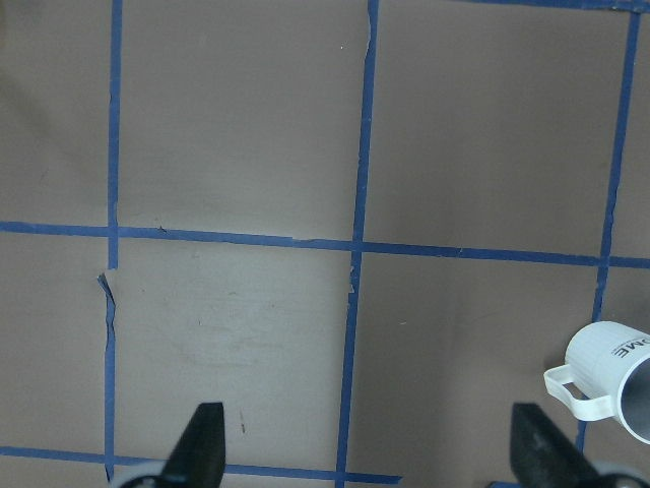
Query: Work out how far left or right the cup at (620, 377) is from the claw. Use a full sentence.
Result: The lateral move that lines the hand up with the cup at (620, 377) is 21.9 cm right.
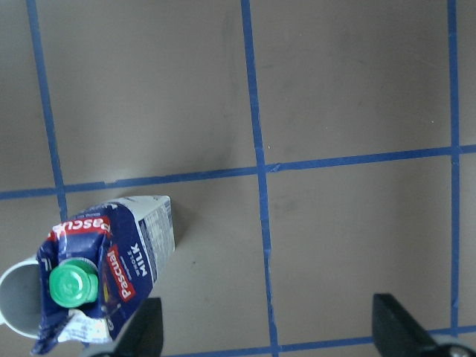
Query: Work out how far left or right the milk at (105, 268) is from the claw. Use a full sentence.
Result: The lateral move that lines the hand up with the milk at (105, 268) is 10.8 cm left.
